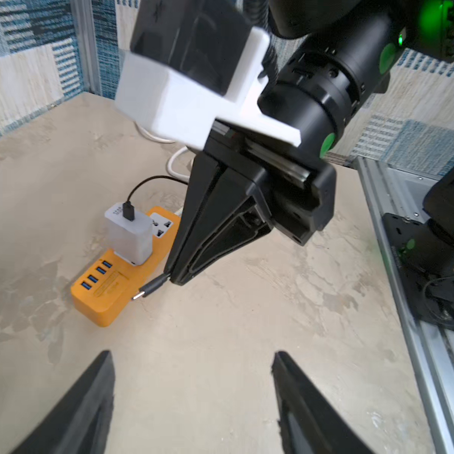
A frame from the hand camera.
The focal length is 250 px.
(1) Which side edge of the image, right or left, would the orange power strip reach first if pushed sideways along the shortest route out?
Solution: left
(2) Which vertical edge of the picture, right or left, is nearest to the orange power strip?
Solution: left
